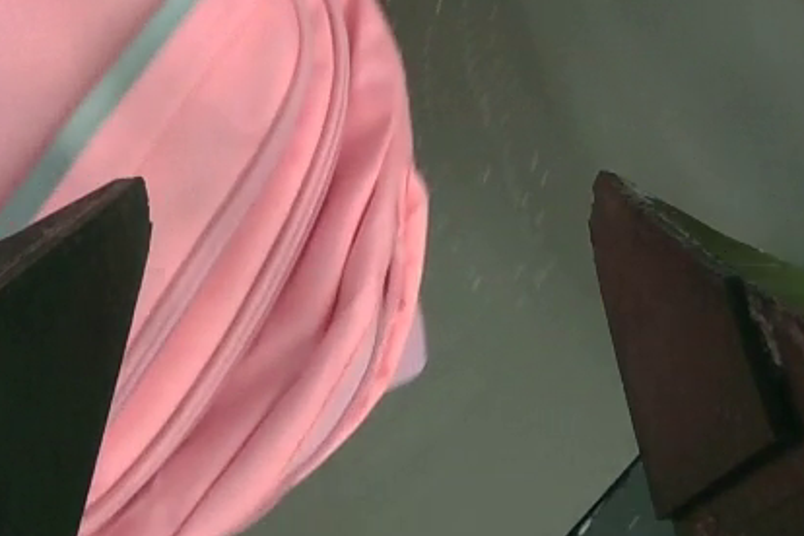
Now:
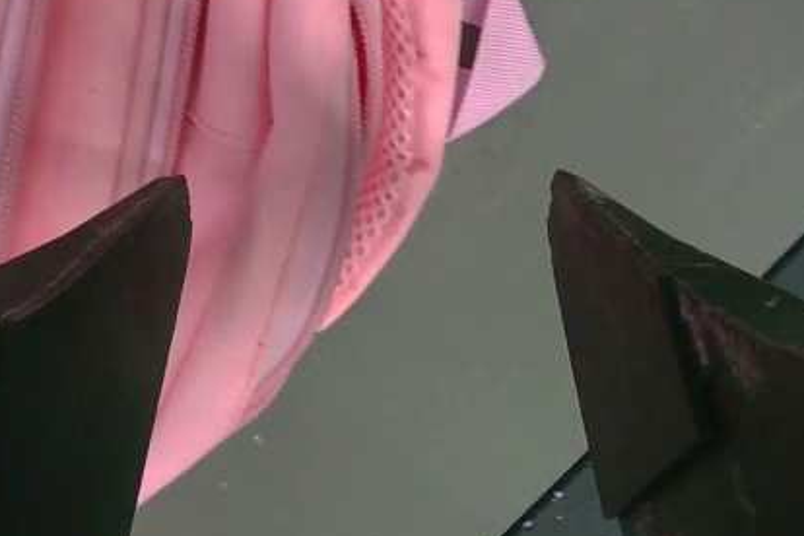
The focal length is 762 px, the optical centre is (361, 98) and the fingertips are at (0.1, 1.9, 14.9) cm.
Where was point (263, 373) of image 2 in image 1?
[297, 463]
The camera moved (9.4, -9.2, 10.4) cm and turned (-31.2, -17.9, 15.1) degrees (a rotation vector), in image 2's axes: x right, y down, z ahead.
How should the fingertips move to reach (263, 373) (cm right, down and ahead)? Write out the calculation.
Match in image 1: (297, 463)
Lens distortion: small
Without the rotation = (297, 463) rotated by (31.2, 17.9, -15.1) degrees = (575, 1)
Shift in y = 1 - 373 = -372 px
Pixels from centre = 1 - 98 = -97 px
Depth = (focal length · move down - pixels from centre · move ahead) / shift = (762 · (-9.2) - (-97) · 10.4) / (-372) = (-7010.4 - (-1008.8)) / (-372) = -6001.6 / (-372) = 16.1 cm
Right of the camera = (x - centre x) · depth / focal length = (263 - 361) · 16.1 / 762 = -2.1 cm
Down from the camera = (y - centre y) · depth / focal length = (373 - 98) · 16.1 / 762 = 5.8 cm
Offset = (right, down, depth) - fingertips = (-2.1, 5.8, 16.1) - (0.1, 1.9, 14.9) = (-2.2, 3.9, 1.2) cm
Between the fingers? no
